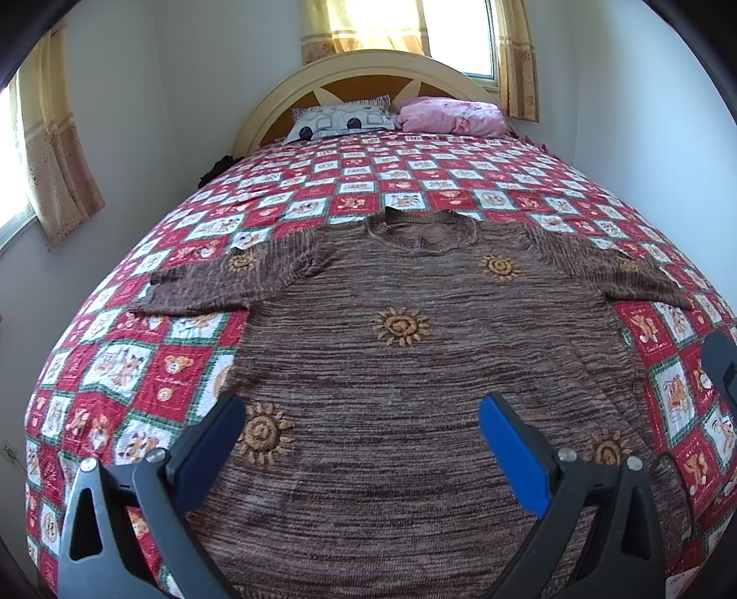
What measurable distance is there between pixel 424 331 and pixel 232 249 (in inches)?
13.51

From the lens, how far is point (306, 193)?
58.8 centimetres

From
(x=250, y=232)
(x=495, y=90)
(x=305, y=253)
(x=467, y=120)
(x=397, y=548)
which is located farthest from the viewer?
(x=495, y=90)

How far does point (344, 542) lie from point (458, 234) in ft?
1.312

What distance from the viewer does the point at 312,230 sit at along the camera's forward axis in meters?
0.423

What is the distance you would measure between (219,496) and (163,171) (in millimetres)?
2063

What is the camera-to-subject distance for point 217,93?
1.282 metres

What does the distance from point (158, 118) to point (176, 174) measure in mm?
485

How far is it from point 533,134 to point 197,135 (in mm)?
2394

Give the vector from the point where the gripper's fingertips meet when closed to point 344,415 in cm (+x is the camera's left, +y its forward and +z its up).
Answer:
(1.2, 7.6, -4.3)

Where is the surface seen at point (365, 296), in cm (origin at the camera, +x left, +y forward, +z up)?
(-0.6, 31.0, 1.9)

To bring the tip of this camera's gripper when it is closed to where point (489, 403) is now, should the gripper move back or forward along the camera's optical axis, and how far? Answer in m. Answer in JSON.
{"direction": "back", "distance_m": 0.031}

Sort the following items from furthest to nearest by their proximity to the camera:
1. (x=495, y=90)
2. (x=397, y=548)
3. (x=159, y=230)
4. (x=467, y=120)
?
(x=495, y=90)
(x=467, y=120)
(x=159, y=230)
(x=397, y=548)

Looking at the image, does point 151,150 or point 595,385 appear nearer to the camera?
point 595,385

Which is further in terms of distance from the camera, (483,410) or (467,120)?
(467,120)

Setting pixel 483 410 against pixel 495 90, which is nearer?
pixel 483 410

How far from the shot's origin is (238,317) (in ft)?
1.031

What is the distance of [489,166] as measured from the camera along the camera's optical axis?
0.691 m

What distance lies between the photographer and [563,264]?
0.296m

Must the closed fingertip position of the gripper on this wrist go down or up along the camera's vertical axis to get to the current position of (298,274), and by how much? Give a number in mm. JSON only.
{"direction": "up", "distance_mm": 85}

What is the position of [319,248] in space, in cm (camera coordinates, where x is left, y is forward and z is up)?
(5.8, 38.6, 9.3)

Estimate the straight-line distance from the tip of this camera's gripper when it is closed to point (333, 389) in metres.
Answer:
0.101

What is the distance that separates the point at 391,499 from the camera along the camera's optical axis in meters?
0.157

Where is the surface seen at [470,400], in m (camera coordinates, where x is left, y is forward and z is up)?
(-0.086, 0.201, -0.067)

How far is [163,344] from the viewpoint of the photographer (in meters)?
0.289

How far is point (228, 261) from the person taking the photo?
0.412 metres

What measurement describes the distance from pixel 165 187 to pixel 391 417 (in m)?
2.044
